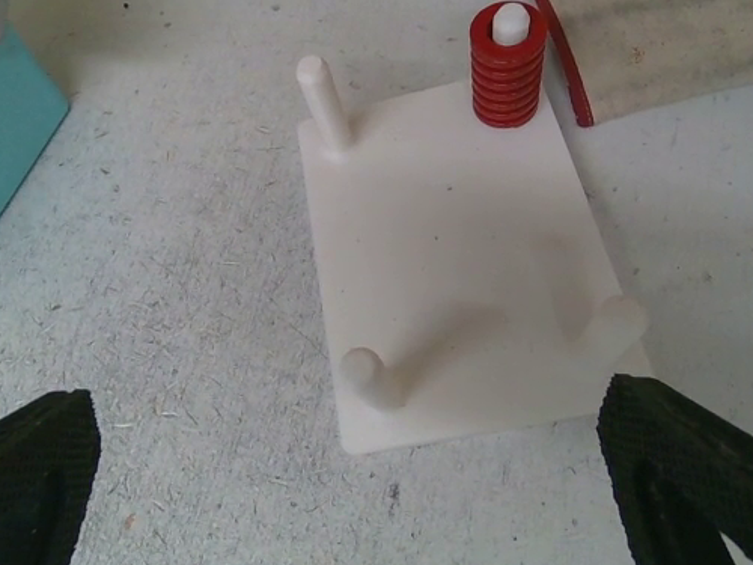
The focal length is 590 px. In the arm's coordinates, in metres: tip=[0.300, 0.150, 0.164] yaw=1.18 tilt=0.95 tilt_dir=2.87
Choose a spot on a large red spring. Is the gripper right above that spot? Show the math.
Large red spring: pixel (505, 71)
Spot straight below the gripper: (407, 472)
Error right in the image ≈ 0.051 m
Error up in the image ≈ 0.142 m
Image right, in the arm's axes = (cos(yaw), sin(yaw)) = (cos(1.18), sin(1.18)) = (0.381, 0.925)
Image up, in the arm's axes = (-sin(yaw), cos(yaw)) = (-0.925, 0.381)
Move = error right * image right + error up * image up = 0.051 * (0.381, 0.925) + 0.142 * (-0.925, 0.381) = (-0.112, 0.101) m
Goal = tip + move = (0.300, 0.150) + (-0.112, 0.101) = (0.188, 0.251) m
Distance to move = sqrt((-0.112)^2 + 0.101^2) = 0.151 m
Lined up (within 0.02 m)? 0.151 >= 0.02, so no
